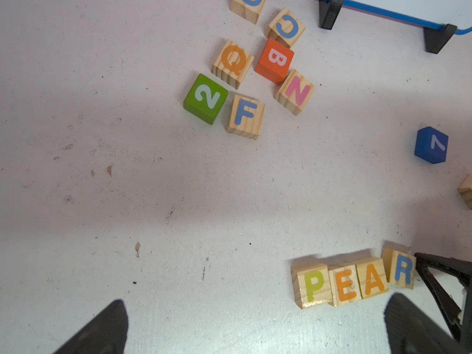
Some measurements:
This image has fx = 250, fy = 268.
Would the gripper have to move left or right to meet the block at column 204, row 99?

For the block at column 204, row 99, it's left.

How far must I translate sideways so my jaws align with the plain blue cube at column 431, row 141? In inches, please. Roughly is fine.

Approximately 8 inches right.

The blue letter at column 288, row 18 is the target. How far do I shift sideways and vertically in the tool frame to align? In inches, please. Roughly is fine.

It's 2 inches right and 4 inches up.

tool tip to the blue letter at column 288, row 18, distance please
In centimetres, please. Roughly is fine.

26 centimetres from the fingertips.

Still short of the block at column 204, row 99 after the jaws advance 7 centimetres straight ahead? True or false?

true

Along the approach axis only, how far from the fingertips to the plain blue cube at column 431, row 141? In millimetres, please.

The plain blue cube at column 431, row 141 is 199 millimetres ahead.

